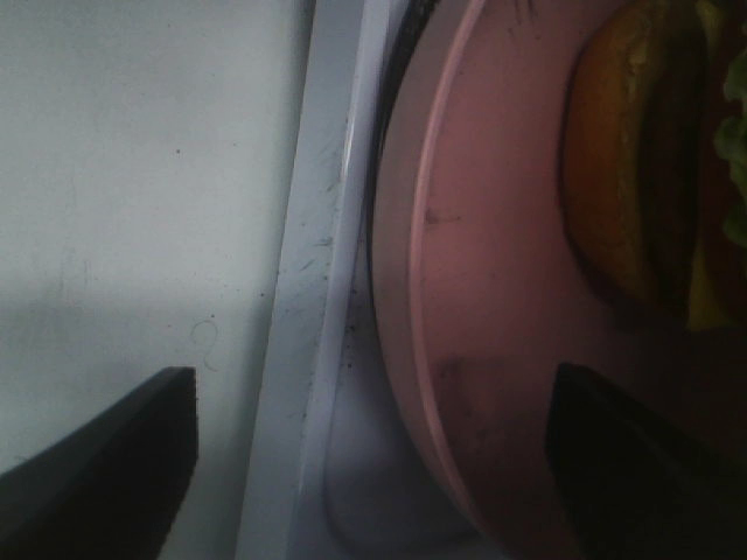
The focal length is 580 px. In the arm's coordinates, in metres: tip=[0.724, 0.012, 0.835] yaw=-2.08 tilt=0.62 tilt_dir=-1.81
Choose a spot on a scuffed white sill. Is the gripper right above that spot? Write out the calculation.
Scuffed white sill: pixel (316, 293)
Going straight down, the gripper lands at: (220, 308)
Gap right in the picture ~ 0.014 m
Gap up in the picture ~ 0.012 m
Picture right, in the arm's axes = (cos(yaw), sin(yaw)) = (cos(-2.08), sin(-2.08)) = (-0.487, -0.873)
Picture up, in the arm's axes = (-sin(yaw), cos(yaw)) = (0.873, -0.487)
Move = gap right * picture right + gap up * picture up = 0.014 * (-0.487, -0.873) + 0.012 * (0.873, -0.487) = (0.004, -0.018) m
Goal = tip + move = (0.724, 0.012) + (0.004, -0.018) = (0.728, -0.006) m
Length of the move = sqrt(0.004**2 + (-0.018)**2) = 0.018 m
Lined up (within 0.02 m)? 0.018 < 0.02, so yes
